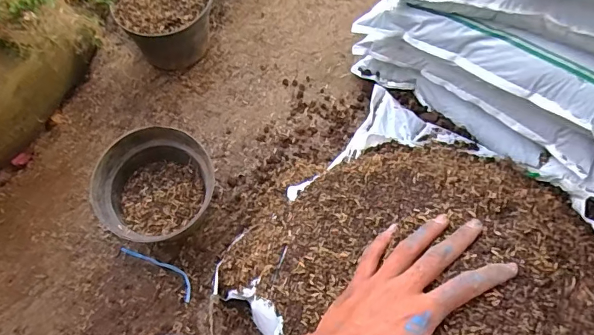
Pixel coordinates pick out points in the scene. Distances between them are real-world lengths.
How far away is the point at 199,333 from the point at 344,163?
29.0 centimetres

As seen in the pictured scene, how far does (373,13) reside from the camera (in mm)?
571

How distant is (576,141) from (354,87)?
0.304 metres

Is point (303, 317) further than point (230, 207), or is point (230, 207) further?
point (230, 207)

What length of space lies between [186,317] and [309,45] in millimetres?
470

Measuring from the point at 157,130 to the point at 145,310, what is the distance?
0.237 m

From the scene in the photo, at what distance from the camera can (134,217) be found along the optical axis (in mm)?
529

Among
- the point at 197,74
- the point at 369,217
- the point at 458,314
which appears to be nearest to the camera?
the point at 458,314

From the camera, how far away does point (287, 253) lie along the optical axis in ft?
1.571

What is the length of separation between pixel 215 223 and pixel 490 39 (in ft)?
1.359

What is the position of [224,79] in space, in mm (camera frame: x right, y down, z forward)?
(-121, -143, 703)

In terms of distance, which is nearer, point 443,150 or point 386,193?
point 386,193

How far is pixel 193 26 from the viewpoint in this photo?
0.629m

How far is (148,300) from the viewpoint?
55.8 cm

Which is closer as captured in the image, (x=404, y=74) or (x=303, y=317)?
(x=303, y=317)

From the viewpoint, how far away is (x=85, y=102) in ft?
2.207

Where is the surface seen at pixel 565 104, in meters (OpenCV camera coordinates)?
(0.293, -0.068, 0.504)

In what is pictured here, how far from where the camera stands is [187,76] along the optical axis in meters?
0.700

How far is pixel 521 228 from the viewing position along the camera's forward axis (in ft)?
1.391

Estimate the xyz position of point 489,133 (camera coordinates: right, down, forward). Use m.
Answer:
(0.268, -0.047, 0.635)

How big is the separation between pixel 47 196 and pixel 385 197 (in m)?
0.479

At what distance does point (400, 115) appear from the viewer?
0.626m

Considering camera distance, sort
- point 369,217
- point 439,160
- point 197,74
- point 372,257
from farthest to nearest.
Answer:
point 197,74, point 439,160, point 369,217, point 372,257
